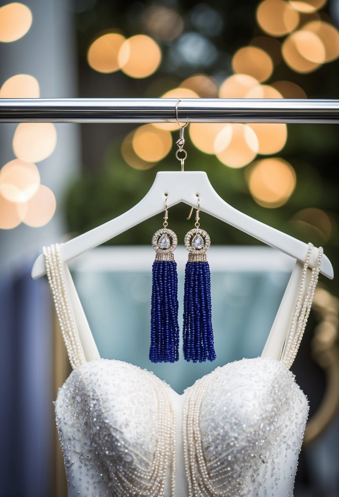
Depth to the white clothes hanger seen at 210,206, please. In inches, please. 28.1
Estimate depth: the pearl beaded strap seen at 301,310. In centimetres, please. 73.7
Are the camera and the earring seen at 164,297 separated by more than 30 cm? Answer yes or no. yes
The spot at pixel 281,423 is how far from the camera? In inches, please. 27.4
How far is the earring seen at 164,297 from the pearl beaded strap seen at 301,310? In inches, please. 6.8
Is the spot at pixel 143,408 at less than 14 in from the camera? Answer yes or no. no
